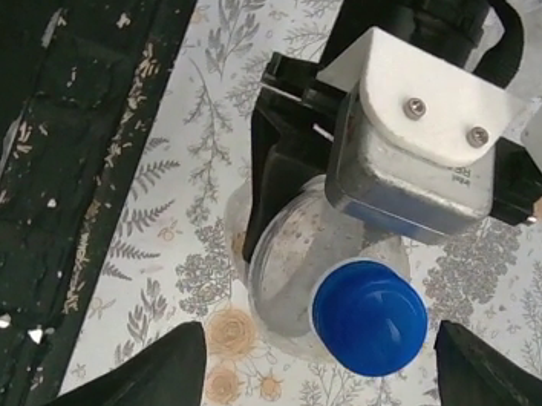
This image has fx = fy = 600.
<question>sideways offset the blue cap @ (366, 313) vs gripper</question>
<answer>right by 0.013m</answer>
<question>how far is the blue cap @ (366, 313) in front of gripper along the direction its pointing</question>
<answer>0.012m</answer>
